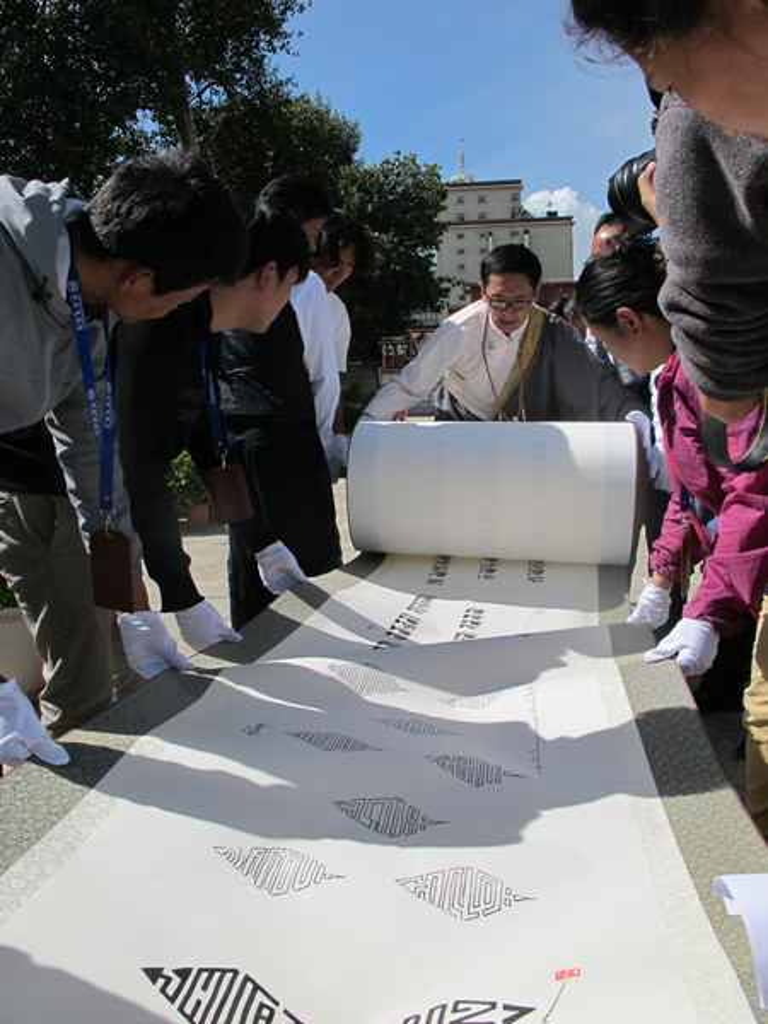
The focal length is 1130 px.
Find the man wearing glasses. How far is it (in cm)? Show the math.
Position in the image: (511, 359)
Endpoints: (422, 352), (634, 393)
Size in pixels = √((634 - 422)² + (393 - 352)²) = 216 px
Actual size ≈ 58.5 cm
Distance from the camera = focal length × actual size / size in pixels = 1130 × 58.5 / 216 = 306.0 cm
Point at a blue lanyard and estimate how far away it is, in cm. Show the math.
Position in the image: (91, 393)
Endpoints: (74, 260), (108, 523)
Size in pixels = √((108 - 74)² + (523 - 260)²) = 265 px
Actual size ≈ 44.7 cm
Distance from the camera = focal length × actual size / size in pixels = 1130 × 44.7 / 265 = 190.6 cm
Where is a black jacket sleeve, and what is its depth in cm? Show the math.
Position in the image: (161, 436)
Endpoints: (157, 323), (164, 610)
Size in pixels = √((164 - 157)² + (610 - 323)²) = 287 px
Actual size ≈ 52.9 cm
Distance from the camera = focal length × actual size / size in pixels = 1130 × 52.9 / 287 = 208.3 cm
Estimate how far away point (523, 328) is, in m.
3.066
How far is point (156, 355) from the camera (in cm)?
206.8
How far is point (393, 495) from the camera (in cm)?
274.4
